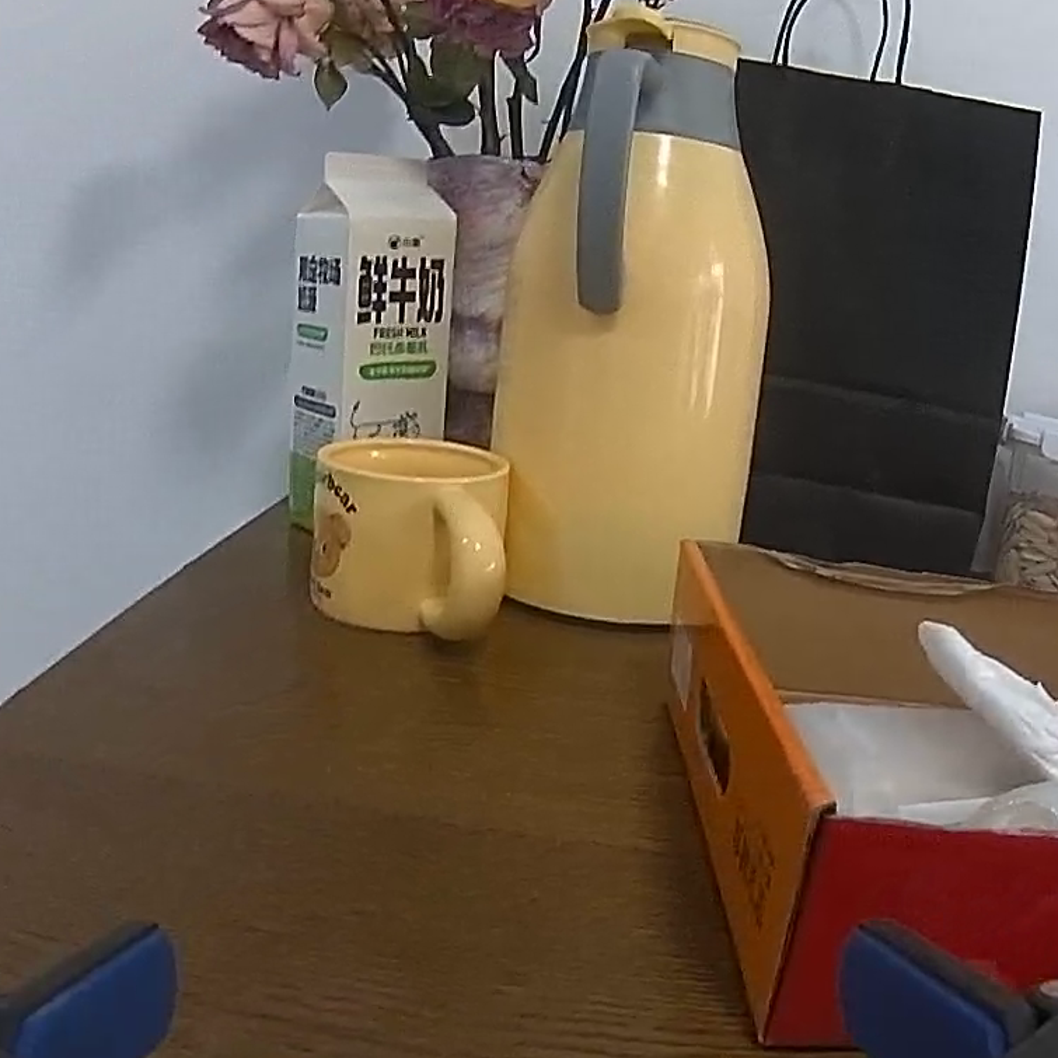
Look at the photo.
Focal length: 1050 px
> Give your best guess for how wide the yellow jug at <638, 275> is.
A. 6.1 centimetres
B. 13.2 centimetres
B. 13.2 centimetres
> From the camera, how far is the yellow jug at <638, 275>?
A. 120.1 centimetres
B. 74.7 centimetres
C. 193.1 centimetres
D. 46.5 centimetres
D. 46.5 centimetres
